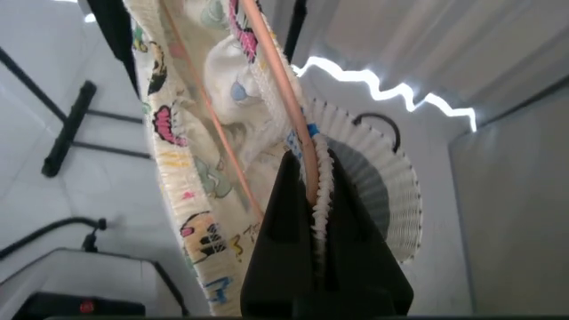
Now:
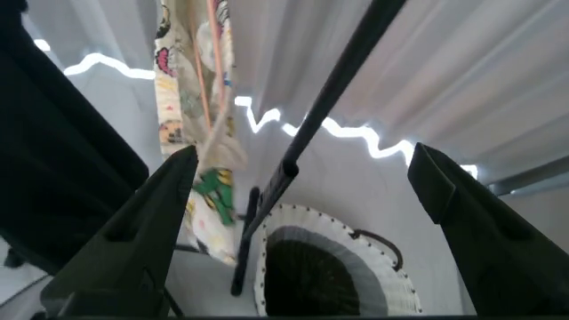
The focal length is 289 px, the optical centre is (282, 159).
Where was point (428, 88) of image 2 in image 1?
[424, 19]
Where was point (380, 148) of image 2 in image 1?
[380, 89]
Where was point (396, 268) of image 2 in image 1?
[394, 150]
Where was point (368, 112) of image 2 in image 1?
[368, 52]
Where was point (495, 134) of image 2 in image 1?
[489, 69]
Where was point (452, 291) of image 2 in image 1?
[450, 216]
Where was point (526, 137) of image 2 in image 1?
[518, 68]
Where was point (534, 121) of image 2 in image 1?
[525, 50]
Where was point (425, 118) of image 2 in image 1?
[422, 55]
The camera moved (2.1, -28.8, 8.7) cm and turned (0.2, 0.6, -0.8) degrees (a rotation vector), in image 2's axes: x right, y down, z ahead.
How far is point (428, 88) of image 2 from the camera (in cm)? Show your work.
In image 1: (424, 19)
Lens distortion: small
Without the rotation = (424, 19) rotated by (-0.2, -0.6, 0.8) degrees = (422, 23)
Shift in y = 23 - 88 = -65 px
Pixels from centre = 23 - 159 = -136 px
Depth = (focal length · move down - pixels from centre · move ahead) / shift = (289 · (-28.8) - (-136) · 8.7) / (-65) = (-8323.2 - (-1183.2)) / (-65) = -7140 / (-65) = 109.8 cm
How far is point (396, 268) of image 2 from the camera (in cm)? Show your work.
In image 1: (394, 150)
Lens distortion: small
Without the rotation = (394, 150) rotated by (-0.2, -0.6, 0.8) degrees = (391, 153)
Shift in y = 153 - 268 = -115 px
Pixels from centre = 153 - 159 = -6 px
Depth = (focal length · move down - pixels from centre · move ahead) / shift = (289 · (-28.8) - (-6) · 8.7) / (-115) = (-8323.2 - (-52.2)) / (-115) = -8271 / (-115) = 71.9 cm
